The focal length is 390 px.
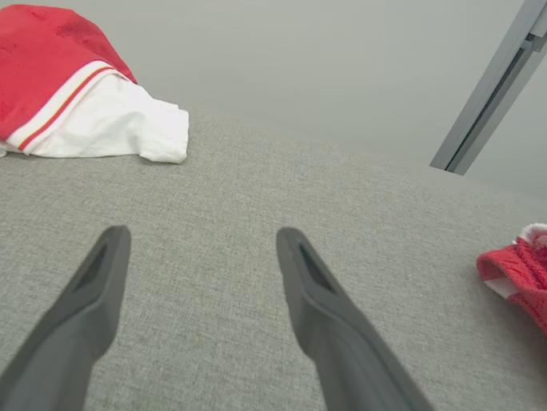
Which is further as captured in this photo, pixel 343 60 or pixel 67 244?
pixel 343 60

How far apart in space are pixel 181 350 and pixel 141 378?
21 mm

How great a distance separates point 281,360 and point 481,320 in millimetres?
128

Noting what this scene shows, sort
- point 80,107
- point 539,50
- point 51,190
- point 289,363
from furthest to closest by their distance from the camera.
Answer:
point 539,50 → point 80,107 → point 51,190 → point 289,363

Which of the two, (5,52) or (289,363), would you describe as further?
(5,52)

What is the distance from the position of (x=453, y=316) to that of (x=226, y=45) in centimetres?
57.4

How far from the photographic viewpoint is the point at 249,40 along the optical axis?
0.66 m

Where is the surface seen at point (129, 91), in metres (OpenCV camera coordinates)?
(-0.119, -0.094, 0.311)

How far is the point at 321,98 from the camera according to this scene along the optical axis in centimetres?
69.7

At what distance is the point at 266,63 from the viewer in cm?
67.4

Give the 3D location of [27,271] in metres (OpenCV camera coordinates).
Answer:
(-0.124, 0.033, 0.181)

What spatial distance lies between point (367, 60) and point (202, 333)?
1.931 ft

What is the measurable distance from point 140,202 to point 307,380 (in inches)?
5.68

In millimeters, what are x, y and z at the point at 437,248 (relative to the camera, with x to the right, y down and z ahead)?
(111, 30, 286)

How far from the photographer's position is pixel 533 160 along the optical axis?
0.72 meters

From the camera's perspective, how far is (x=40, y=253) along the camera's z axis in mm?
191

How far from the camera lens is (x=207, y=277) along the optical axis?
0.21 meters

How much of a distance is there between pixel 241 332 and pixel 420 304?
0.11 meters

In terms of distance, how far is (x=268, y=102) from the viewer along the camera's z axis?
711 mm

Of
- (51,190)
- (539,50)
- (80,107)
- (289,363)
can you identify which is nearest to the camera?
(289,363)

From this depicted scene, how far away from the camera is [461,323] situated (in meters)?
0.23

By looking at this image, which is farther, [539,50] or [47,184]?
[539,50]

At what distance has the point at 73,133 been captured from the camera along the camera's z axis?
0.27m
